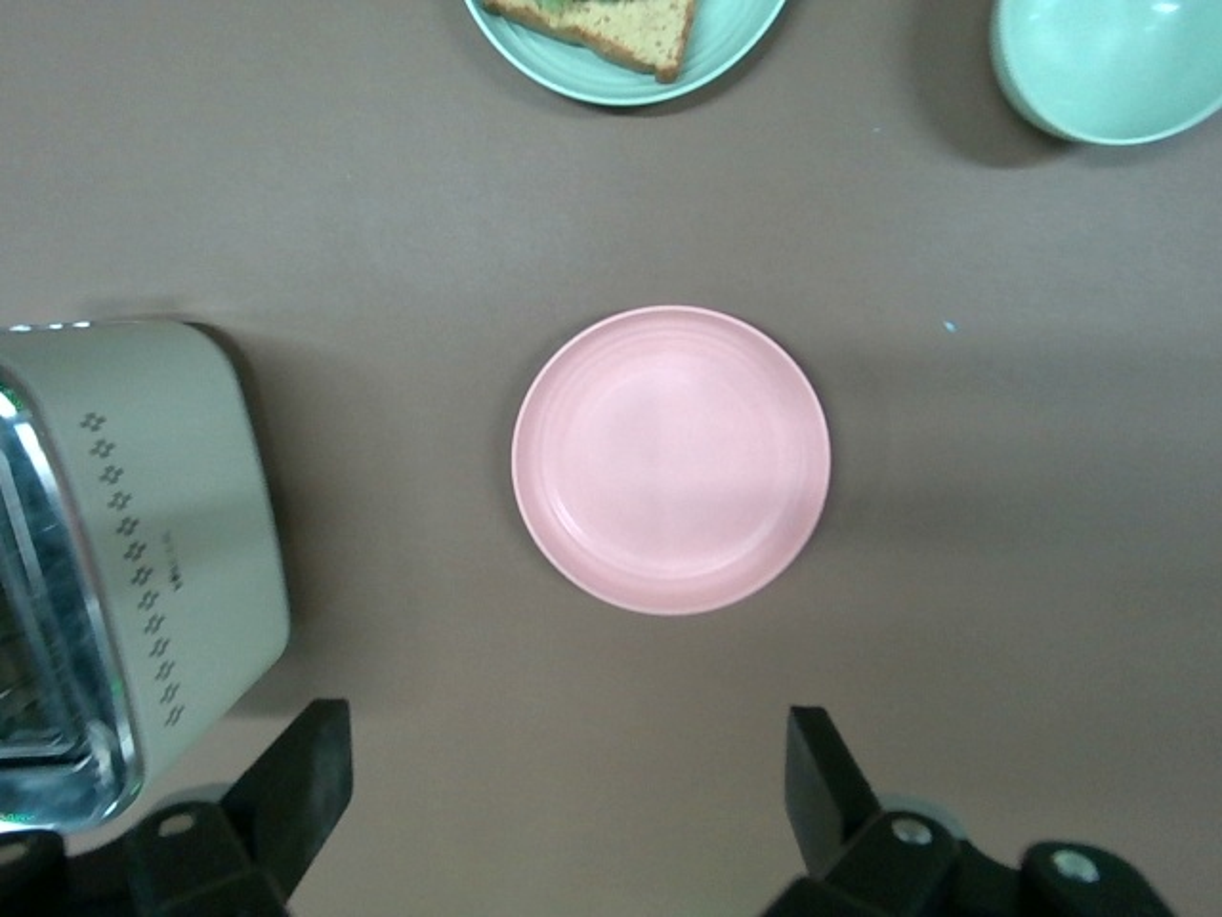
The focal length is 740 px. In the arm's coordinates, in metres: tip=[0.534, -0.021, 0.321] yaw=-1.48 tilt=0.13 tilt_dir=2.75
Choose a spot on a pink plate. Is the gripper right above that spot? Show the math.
Pink plate: pixel (673, 453)
Spot straight below the gripper: (631, 460)
Error right in the picture ~ 0.027 m
Error up in the picture ~ 0.004 m
Picture right, in the arm's axes = (cos(yaw), sin(yaw)) = (cos(-1.48), sin(-1.48)) = (0.091, -0.996)
Picture up, in the arm's axes = (-sin(yaw), cos(yaw)) = (0.996, 0.091)
Move = error right * picture right + error up * picture up = 0.027 * (0.091, -0.996) + 0.004 * (0.996, 0.091) = (0.006, -0.027) m
New position = tip + move = (0.534, -0.021) + (0.006, -0.027) = (0.540, -0.048) m
Distance to move = sqrt(0.006**2 + (-0.027)**2) = 0.028 m
Lined up (within 0.02 m)? 0.028 >= 0.02, so no
